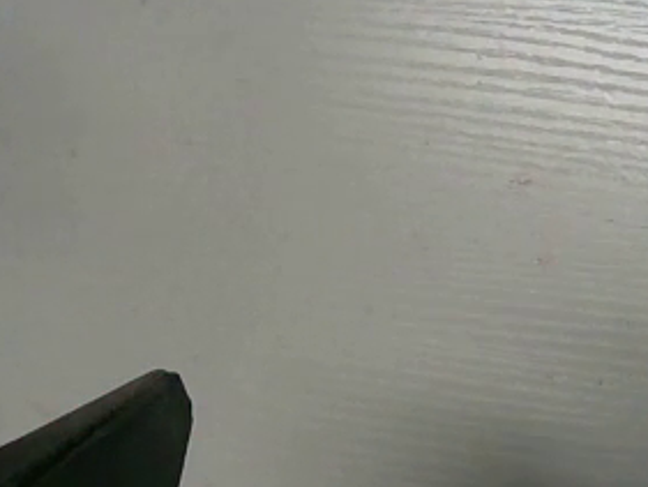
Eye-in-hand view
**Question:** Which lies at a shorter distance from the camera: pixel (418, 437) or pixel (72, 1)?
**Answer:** pixel (418, 437)

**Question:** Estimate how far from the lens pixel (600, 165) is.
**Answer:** 22.8 cm

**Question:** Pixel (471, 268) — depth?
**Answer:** 24.3 cm

